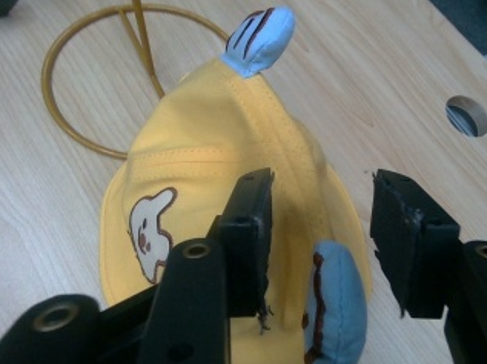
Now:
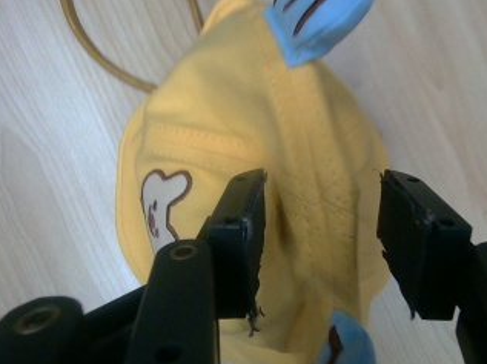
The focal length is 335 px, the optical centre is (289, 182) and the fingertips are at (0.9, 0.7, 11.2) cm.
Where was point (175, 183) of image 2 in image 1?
[162, 198]
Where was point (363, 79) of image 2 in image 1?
[308, 126]
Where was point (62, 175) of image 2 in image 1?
[43, 244]
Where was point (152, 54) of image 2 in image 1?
[126, 130]
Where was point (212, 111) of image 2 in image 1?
[189, 132]
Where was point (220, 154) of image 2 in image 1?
[200, 162]
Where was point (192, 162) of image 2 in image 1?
[176, 176]
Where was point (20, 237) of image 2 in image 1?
out of view
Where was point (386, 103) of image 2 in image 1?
[331, 143]
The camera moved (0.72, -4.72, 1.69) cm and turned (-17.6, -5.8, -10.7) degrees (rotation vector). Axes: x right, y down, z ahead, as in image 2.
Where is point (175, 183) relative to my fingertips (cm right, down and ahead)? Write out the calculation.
Match in image 1: (162, 198)
Lens distortion: small
With the camera's turn undone = (162, 198) rotated by (17.6, 5.8, 10.7) degrees = (204, 73)
Parallax in y = 73 - 183 = -110 px
Pixels from centre = 73 - 182 = -109 px
Depth = (focal length * move down - pixels from centre * move ahead) / parallax = (335 * (-4.72) - (-109) * 1.69) / (-110) = (-1581.2 - (-184.21)) / (-110) = -1396.99 / (-110) = 12.7 cm
Right of the camera = (x - centre x) * depth / focal length = (175 - 289) * 12.7 / 335 = -4.3 cm
Down from the camera = (y - centre y) * depth / focal length = (183 - 182) * 12.7 / 335 = 0.0 cm
Offset = (right, down, depth) - fingertips = (-4.3, 0.0, 12.7) - (0.9, 0.7, 11.2) = (-5.2, -0.7, 1.5) cm
Would the fingertips close on that exact spot? no
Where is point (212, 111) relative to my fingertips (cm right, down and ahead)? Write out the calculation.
Match in image 1: (189, 132)
Lens distortion: small
With the camera's turn undone = (189, 132) rotated by (17.6, 5.8, 10.7) degrees = (238, 4)
Parallax in y = 4 - 111 = -107 px
Pixels from centre = 4 - 182 = -178 px
Depth = (focal length * move down - pixels from centre * move ahead) / parallax = (335 * (-4.72) - (-178) * 1.69) / (-107) = (-1581.2 - (-300.82)) / (-107) = -1280.38 / (-107) = 12.0 cm
Right of the camera = (x - centre x) * depth / focal length = (212 - 289) * 12.0 / 335 = -2.8 cm
Down from the camera = (y - centre y) * depth / focal length = (111 - 182) * 12.0 / 335 = -2.5 cm
Offset = (right, down, depth) - fingertips = (-2.8, -2.5, 12.0) - (0.9, 0.7, 11.2) = (-3.7, -3.2, 0.8) cm
Would the fingertips close on that exact spot? no
